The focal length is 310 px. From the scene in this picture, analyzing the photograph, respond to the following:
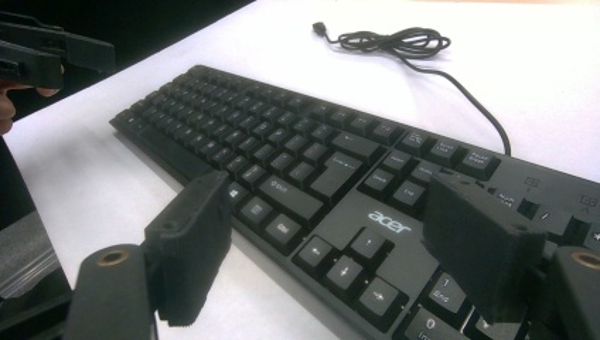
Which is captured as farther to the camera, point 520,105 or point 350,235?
point 520,105

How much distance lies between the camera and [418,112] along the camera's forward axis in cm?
25.1

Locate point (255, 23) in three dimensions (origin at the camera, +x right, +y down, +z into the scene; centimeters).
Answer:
(-7.5, -25.0, 52.3)

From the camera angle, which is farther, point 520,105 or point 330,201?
point 520,105

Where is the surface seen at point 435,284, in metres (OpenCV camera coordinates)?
(0.060, 0.050, 0.134)

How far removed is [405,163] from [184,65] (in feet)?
1.260

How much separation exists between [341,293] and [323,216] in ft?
0.158

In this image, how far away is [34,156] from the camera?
34.8cm

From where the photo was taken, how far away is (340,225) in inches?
6.65

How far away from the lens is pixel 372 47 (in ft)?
1.110

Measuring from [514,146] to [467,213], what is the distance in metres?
0.163

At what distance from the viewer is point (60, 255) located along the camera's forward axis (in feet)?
0.737

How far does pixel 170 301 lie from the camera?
6.5cm

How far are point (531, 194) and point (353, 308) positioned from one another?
4.13 inches

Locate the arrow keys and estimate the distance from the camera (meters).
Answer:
(347, 261), 0.151 meters

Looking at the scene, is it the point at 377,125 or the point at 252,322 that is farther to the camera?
the point at 377,125

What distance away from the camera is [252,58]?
0.412 metres

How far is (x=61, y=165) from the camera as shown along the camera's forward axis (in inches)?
12.63
